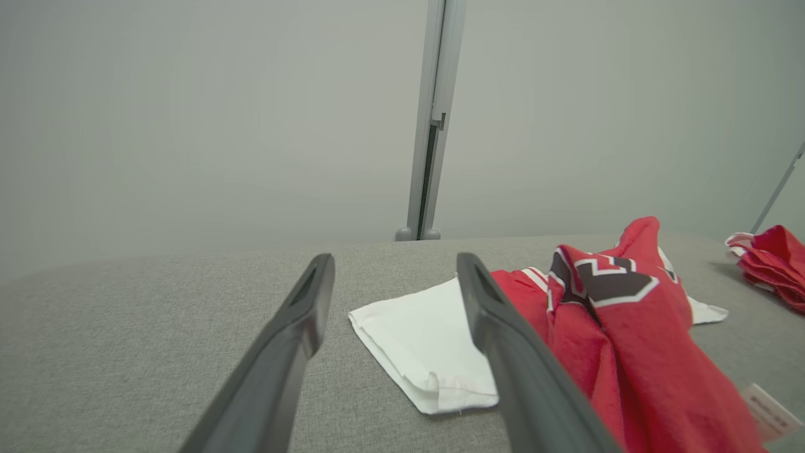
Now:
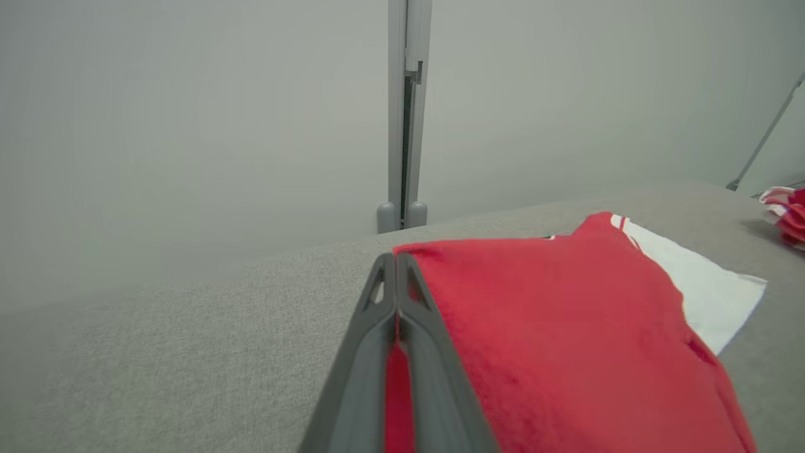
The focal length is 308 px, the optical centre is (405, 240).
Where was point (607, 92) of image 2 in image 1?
[608, 151]
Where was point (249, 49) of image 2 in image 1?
[310, 94]
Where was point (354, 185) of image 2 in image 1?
[378, 210]
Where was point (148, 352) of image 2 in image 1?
[216, 289]
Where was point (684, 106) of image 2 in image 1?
[685, 169]
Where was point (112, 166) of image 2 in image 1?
[190, 171]
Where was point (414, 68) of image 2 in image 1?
[438, 118]
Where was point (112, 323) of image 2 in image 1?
[190, 271]
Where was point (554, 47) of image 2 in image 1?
[558, 110]
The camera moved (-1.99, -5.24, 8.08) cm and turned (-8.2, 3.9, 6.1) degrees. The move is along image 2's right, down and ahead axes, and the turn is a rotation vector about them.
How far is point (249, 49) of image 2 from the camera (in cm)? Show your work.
Same point in image 1: (310, 94)
Lens distortion: small
With the camera's turn undone = (310, 94) rotated by (8.2, -3.9, -6.1) degrees = (258, 45)
Shift in x = 258 - 249 = 9 px, too small to triangulate
Estimated depth ~ 43.3 cm
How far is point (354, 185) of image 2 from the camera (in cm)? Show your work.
Same point in image 1: (378, 210)
Lens distortion: small
With the camera's turn undone = (378, 210) rotated by (8.2, -3.9, -6.1) degrees = (350, 168)
Shift in y = 168 - 185 = -17 px
Pixels from centre = 168 - 240 = -72 px
Depth = (focal length * move down - pixels from centre * move ahead) / shift = (308 * (-5.24) - (-72) * 8.08) / (-17) = (-1613.92 - (-581.76)) / (-17) = -1032.16 / (-17) = 60.7 cm
